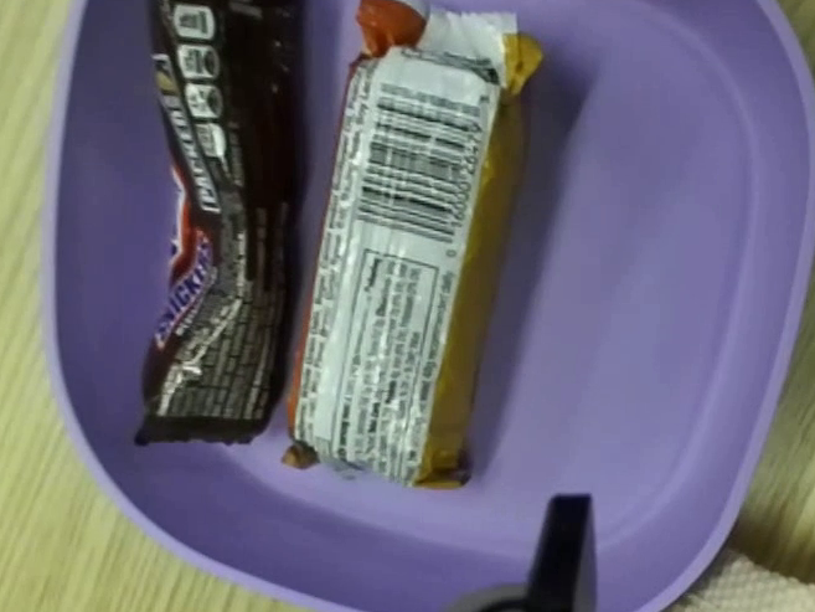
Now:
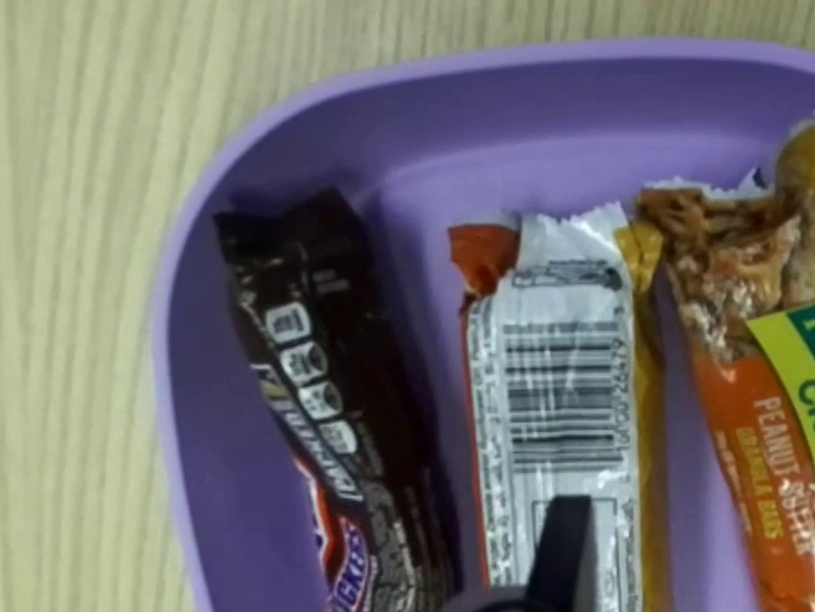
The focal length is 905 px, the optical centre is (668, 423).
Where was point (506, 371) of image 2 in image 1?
[374, 125]
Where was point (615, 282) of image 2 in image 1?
[491, 78]
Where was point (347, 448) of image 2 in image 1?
[216, 152]
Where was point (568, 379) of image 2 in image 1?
[426, 147]
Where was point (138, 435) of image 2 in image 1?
[38, 115]
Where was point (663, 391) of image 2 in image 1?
[508, 190]
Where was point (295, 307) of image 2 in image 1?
[205, 10]
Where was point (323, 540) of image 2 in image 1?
[176, 250]
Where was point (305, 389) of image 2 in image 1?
[193, 85]
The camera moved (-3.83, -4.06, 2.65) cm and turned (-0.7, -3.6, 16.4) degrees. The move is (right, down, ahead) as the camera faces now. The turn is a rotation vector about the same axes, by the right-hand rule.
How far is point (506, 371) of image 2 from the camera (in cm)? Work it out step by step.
Same point in image 1: (374, 125)
Lens distortion: small
Corrected for the turn = (374, 125) rotated by (0.7, 3.6, -16.4) degrees = (362, 205)
Shift in y = 205 - 371 = -166 px
Pixels from centre = 205 - 423 = -218 px
Depth = (focal length * move down - pixels from centre * move ahead) / shift = (905 * (-4.06) - (-218) * 2.65) / (-166) = (-3674.3 - (-577.7)) / (-166) = -3096.6 / (-166) = 18.7 cm
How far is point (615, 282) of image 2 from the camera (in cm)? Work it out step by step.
Same point in image 1: (491, 78)
Lens distortion: small
Corrected for the turn = (491, 78) rotated by (0.7, 3.6, -16.4) degrees = (457, 126)
Shift in x = 457 - 615 = -158 px
Pixels from centre = 457 - 668 = -211 px
Depth = (focal length * move right - pixels from centre * move ahead) / shift = (905 * (-3.83) - (-211) * 2.65) / (-158) = (-3466.15 - (-559.15)) / (-158) = -2907 / (-158) = 18.4 cm
